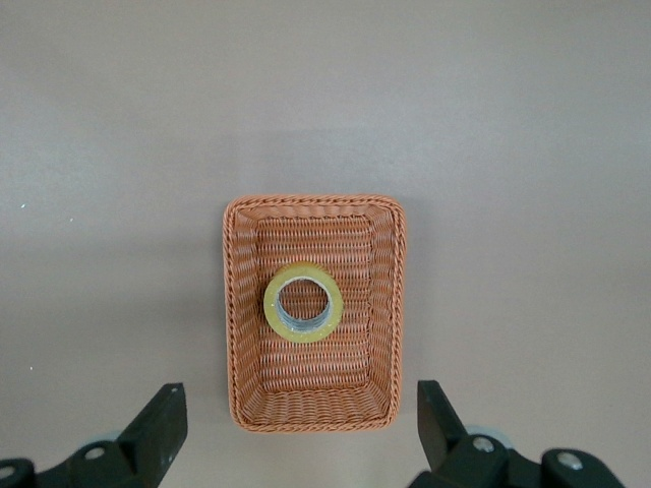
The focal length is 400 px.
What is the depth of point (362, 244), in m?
0.58
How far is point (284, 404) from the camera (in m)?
0.59
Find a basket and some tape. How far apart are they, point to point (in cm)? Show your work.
Basket: at (333, 383), depth ≈ 61.1 cm
Tape: at (290, 327), depth ≈ 55.6 cm
Gap across the image ≈ 11.6 cm
Depth gap = 61.1 − 55.6 = 5.5 cm
Distance = √(gap across the image² + depth gap²) = √(11.6² + 5.5²) = 12.8 cm
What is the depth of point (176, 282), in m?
0.59
